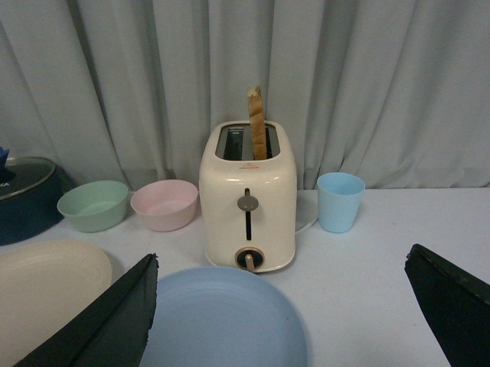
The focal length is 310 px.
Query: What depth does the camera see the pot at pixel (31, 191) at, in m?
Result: Depth: 0.493 meters.
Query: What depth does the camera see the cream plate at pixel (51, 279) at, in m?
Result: Depth: 0.434 meters.
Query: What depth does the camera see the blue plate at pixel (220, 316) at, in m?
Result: Depth: 0.370 meters.
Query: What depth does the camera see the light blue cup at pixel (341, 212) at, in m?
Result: Depth: 0.482 meters.
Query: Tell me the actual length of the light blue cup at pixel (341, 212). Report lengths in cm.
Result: My estimate is 10.1 centimeters.
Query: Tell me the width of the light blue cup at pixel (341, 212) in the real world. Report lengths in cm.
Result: About 6.6 centimeters.
